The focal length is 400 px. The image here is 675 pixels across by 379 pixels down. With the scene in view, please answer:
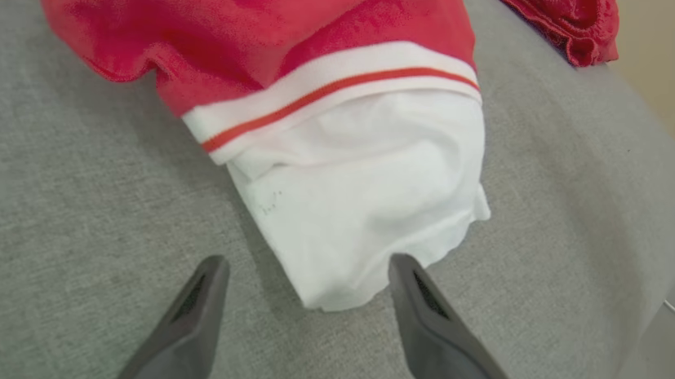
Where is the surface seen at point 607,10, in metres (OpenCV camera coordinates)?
(0.226, -0.151, 0.359)

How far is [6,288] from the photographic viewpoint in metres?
0.09

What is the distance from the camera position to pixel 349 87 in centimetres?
13.0

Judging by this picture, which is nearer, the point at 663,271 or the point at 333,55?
the point at 333,55

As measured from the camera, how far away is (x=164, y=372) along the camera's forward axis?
0.220 feet

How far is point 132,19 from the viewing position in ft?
0.35

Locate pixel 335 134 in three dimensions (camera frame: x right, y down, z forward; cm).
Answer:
(-0.1, -1.7, 12.9)

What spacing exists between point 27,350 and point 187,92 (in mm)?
79

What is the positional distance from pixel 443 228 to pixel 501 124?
0.13 m

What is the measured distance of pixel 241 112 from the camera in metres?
0.12

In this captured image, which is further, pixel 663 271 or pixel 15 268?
pixel 663 271

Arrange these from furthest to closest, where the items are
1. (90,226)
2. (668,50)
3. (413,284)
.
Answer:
1. (668,50)
2. (90,226)
3. (413,284)

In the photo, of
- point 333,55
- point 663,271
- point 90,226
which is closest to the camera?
point 90,226

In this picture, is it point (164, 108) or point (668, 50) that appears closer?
point (164, 108)

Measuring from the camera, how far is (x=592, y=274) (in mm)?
213

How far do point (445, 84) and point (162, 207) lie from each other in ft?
0.34

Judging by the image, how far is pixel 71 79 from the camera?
0.433ft

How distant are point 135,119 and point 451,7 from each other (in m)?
0.12

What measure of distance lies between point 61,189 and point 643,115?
456 millimetres

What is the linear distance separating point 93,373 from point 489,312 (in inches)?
5.52

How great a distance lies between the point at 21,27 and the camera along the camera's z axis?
0.14 metres

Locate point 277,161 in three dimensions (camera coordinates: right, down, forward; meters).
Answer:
(-0.019, -0.008, 0.125)

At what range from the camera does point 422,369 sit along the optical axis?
0.08m
